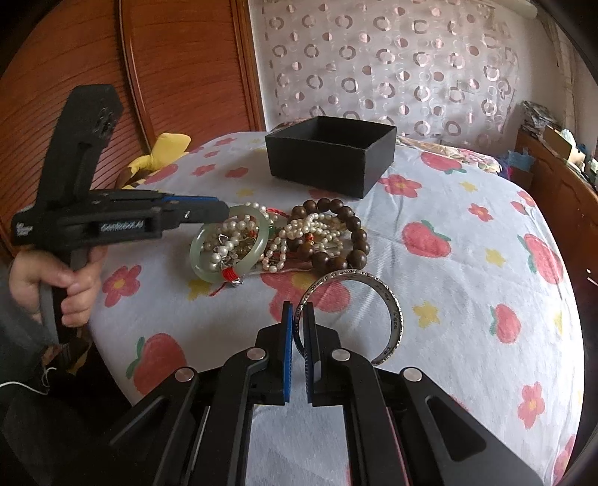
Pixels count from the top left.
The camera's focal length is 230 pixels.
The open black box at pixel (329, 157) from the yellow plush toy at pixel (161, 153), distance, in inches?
25.0 in
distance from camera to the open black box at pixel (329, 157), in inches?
8.6 in
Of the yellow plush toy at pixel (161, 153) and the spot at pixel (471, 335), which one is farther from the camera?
The yellow plush toy at pixel (161, 153)
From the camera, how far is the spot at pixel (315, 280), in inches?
6.5 in
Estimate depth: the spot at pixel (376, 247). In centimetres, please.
18.3 cm
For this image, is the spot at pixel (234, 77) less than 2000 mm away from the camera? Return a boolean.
True
